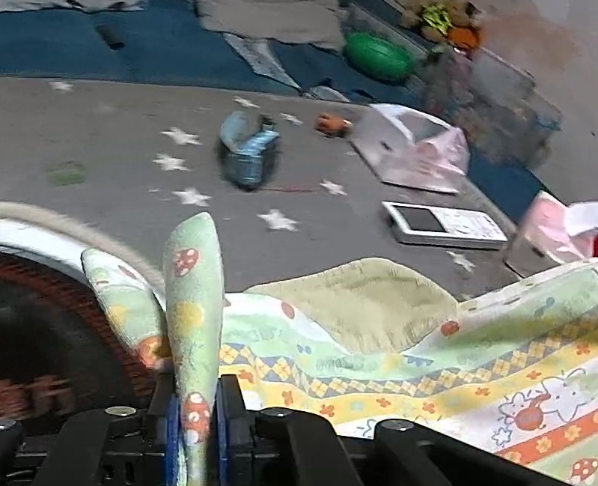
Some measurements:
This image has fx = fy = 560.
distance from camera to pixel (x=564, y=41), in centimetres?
173.6 centimetres
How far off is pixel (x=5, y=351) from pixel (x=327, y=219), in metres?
0.293 metres
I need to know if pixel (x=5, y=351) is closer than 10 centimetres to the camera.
no
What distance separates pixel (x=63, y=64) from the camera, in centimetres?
122.4 centimetres
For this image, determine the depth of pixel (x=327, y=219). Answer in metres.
0.479 metres
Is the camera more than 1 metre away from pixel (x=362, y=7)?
yes
